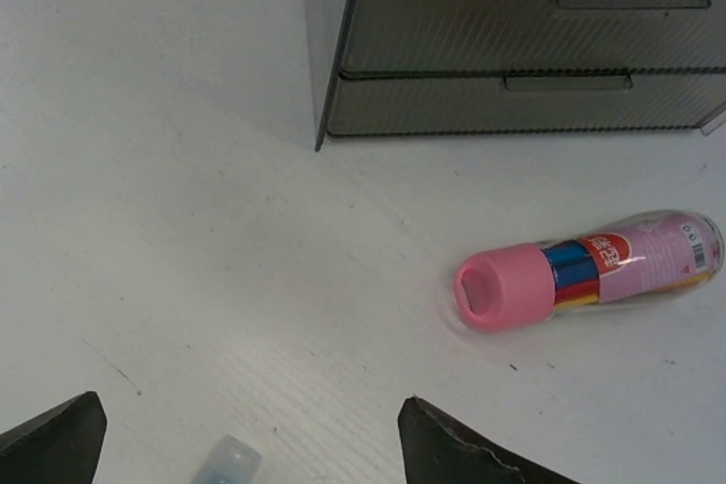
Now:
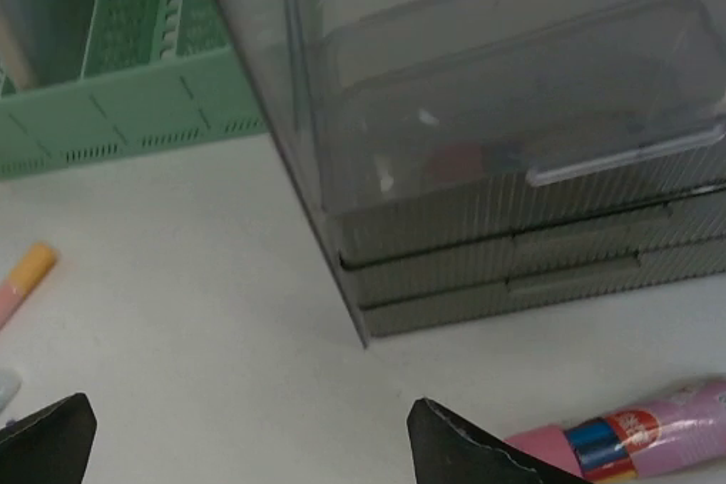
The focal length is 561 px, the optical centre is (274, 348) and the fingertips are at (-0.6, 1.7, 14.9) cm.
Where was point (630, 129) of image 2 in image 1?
out of view
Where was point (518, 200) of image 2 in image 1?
out of view
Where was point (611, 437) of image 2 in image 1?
[585, 257]
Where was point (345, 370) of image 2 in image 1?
[291, 171]
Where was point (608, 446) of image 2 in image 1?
[582, 265]
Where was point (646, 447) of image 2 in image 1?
[615, 269]
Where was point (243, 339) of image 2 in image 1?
[164, 119]
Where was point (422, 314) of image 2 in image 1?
[396, 113]
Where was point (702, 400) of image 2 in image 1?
[668, 229]
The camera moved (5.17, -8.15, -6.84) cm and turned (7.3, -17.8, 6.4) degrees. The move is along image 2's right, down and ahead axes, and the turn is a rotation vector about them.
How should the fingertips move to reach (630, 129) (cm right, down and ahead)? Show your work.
Match in image 1: out of view, so can't triangulate
Depth by eye: about 22.1 cm
Right of the camera: about 14.2 cm
Down from the camera: about -8.8 cm
Offset = (right, down, depth) - fingertips = (14.2, -8.8, 22.1) - (-0.6, 1.7, 14.9) = (14.8, -10.5, 7.2) cm
Between the fingers? no
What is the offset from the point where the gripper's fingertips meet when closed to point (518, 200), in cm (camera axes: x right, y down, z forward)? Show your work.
Match in image 1: out of view, so can't triangulate
Depth by eye: about 25.5 cm
Right of the camera = (x - centre x) * depth / focal length = (518 - 274) * 25.5 / 561 = 11.1 cm
Down from the camera = (y - centre y) * depth / focal length = (200 - 348) * 25.5 / 561 = -6.7 cm
Offset = (right, down, depth) - fingertips = (11.1, -6.7, 25.5) - (-0.6, 1.7, 14.9) = (11.7, -8.4, 10.6) cm
Between the fingers? no
